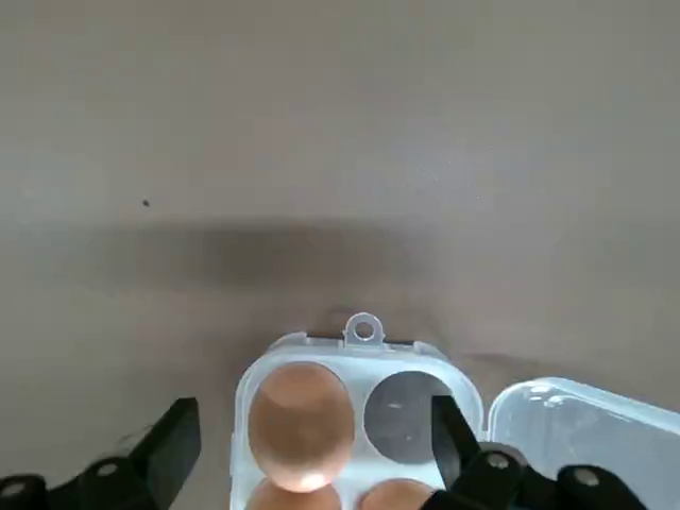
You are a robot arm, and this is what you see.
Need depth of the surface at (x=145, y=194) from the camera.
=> I'd say 20.0 centimeters.
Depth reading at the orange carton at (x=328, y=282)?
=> I can't tell, because I don't see any orange carton.
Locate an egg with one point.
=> (x=299, y=426)
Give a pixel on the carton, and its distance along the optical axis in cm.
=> (x=356, y=426), 17.5 centimeters
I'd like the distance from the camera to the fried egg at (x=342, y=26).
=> I don't see any fried egg in this image.
